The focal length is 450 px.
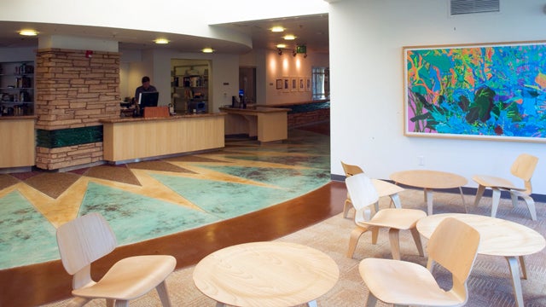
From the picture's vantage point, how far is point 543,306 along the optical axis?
3176mm

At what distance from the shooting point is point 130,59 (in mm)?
12719

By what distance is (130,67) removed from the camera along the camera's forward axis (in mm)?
13352

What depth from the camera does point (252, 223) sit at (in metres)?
5.29

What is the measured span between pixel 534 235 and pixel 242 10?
21.8ft

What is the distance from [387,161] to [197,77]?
872 cm

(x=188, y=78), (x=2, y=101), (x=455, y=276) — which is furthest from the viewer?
(x=188, y=78)

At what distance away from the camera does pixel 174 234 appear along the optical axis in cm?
489

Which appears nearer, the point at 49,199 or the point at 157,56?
the point at 49,199

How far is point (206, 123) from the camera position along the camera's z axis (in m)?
10.7

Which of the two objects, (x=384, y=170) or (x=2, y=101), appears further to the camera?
(x=2, y=101)

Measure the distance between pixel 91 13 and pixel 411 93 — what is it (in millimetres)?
5259

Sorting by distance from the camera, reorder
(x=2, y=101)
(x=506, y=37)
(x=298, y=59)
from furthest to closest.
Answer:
(x=298, y=59), (x=2, y=101), (x=506, y=37)

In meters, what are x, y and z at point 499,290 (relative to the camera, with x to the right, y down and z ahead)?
(1.72, 1.04, 3.43)

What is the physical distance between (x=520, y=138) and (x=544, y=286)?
3025 mm

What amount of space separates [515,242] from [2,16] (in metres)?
7.26

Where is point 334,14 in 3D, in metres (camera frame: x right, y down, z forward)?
(0.99, -2.23, 7.21)

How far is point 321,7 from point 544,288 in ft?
17.9

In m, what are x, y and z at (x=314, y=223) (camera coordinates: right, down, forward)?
(0.48, 0.82, 5.25)

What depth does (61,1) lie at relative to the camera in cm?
711

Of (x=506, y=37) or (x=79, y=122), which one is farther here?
(x=79, y=122)

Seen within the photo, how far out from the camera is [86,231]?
9.24ft

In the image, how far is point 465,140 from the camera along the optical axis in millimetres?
6402
